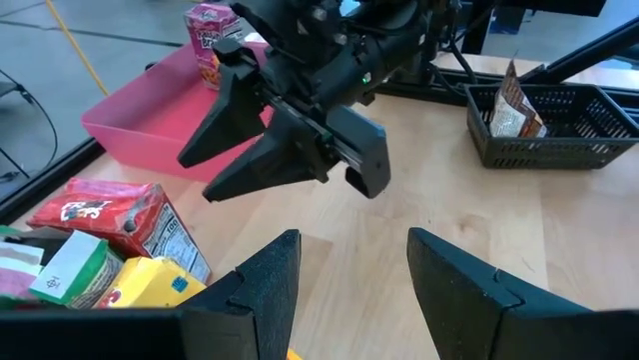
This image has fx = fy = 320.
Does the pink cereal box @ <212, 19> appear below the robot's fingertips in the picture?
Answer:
No.
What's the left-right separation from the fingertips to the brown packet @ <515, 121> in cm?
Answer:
19.3 centimeters to the right.
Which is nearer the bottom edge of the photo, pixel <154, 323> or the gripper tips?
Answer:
Pixel <154, 323>.
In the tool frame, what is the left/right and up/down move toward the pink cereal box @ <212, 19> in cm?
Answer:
16.4 centimeters to the left and 11.7 centimeters up.
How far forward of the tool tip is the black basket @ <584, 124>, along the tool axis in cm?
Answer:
Approx. 29.8 centimeters.
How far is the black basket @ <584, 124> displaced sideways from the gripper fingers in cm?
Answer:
31.1 centimeters to the right.
